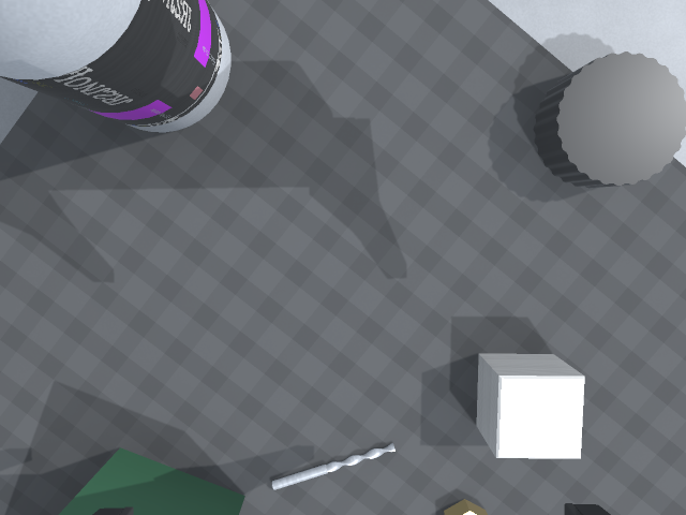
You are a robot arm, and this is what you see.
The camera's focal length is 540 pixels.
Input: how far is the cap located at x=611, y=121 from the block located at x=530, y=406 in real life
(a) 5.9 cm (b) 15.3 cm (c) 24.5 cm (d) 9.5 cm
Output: (d) 9.5 cm
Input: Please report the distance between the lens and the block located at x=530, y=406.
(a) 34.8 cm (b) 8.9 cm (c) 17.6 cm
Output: (c) 17.6 cm
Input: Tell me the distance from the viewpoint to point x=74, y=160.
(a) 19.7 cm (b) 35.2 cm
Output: (a) 19.7 cm
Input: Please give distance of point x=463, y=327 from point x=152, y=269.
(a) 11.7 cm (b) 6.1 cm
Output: (a) 11.7 cm
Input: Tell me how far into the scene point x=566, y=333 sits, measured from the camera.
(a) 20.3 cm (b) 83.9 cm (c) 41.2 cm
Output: (a) 20.3 cm
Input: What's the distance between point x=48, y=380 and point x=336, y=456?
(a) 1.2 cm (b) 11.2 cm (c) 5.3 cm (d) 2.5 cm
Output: (b) 11.2 cm
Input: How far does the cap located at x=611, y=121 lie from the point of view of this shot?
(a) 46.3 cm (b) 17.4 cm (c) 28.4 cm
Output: (b) 17.4 cm
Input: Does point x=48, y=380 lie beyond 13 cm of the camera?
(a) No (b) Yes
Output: (b) Yes
